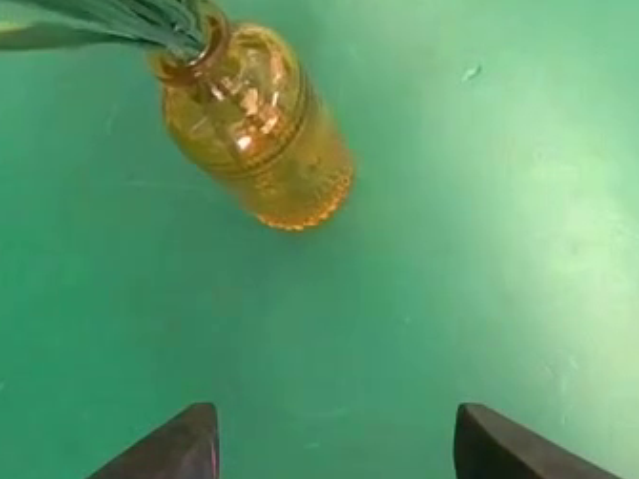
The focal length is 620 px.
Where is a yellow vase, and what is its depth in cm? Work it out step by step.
Position in the image: (245, 113)
Edges: (208, 171), (302, 71)
Size in the image = √((302 − 208)² + (171 − 71)²) = 137 px
Actual size ≈ 5.4 cm
Distance = focal length × actual size ÷ size in the image = 620 × 5.4 ÷ 137 = 24.4 cm
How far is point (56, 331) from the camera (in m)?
0.405
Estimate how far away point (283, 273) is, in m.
0.351
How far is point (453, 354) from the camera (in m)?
0.306
